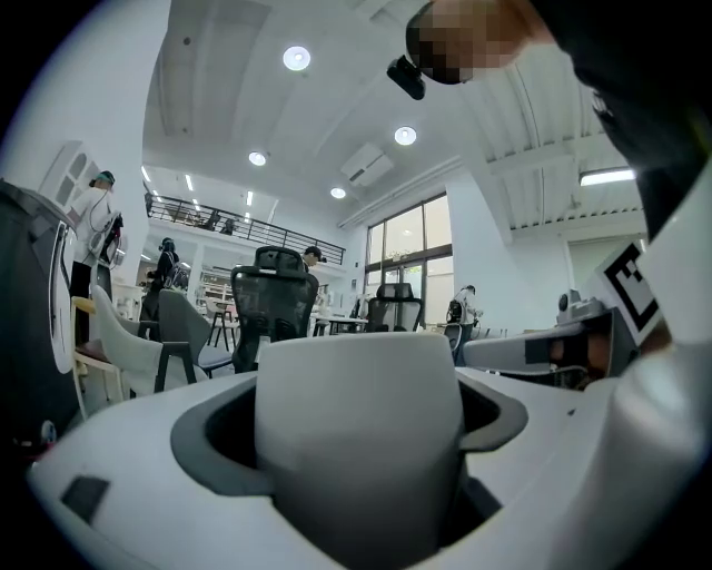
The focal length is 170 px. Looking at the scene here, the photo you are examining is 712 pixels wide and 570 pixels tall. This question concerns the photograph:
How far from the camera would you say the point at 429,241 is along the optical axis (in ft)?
13.937

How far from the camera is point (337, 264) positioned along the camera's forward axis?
6.448m

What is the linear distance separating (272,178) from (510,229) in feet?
22.199

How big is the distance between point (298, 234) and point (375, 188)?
10.367 feet

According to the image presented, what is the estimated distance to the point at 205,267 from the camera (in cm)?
427.8

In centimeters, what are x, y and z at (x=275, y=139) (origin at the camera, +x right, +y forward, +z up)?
(-244.5, 371.2, 431.5)

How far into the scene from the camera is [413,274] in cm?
459.6

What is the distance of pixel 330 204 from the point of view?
625.6 centimetres

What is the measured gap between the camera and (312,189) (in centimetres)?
575.5

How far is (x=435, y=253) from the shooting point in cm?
401.6

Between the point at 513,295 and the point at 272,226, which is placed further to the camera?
the point at 272,226

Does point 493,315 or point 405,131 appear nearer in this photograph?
point 493,315

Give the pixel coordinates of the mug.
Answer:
(359, 435)

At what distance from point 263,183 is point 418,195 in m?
5.149

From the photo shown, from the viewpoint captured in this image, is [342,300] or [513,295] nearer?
[513,295]

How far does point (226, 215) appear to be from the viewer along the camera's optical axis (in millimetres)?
4668

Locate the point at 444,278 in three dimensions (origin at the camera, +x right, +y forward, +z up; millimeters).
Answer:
(2091, 3827, 174)

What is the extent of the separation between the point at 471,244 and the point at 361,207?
4036 millimetres
